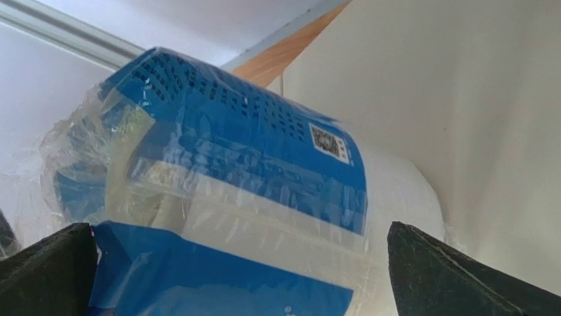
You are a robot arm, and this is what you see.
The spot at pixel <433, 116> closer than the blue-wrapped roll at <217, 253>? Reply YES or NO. NO
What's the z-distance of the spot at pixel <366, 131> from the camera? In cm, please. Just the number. 25.3
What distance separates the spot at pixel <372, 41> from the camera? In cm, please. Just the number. 27.9
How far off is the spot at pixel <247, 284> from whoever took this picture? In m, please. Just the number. 0.143
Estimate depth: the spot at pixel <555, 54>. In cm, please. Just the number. 17.8
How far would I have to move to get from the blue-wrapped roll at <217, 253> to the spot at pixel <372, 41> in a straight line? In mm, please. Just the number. 179
